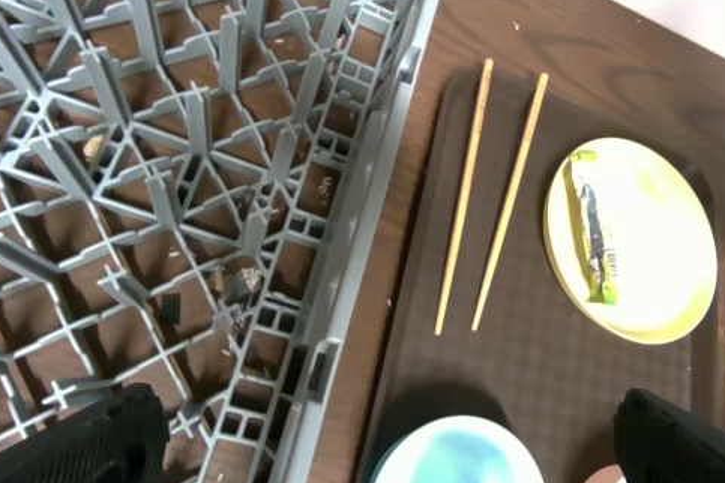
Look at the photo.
<question>Quick check: fingertips to the yellow plate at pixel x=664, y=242, along the approach axis, how far?</question>
<answer>0.336 meters</answer>
<question>Gripper needs to go left or right to reach the yellow plate?</question>
<answer>Right</answer>
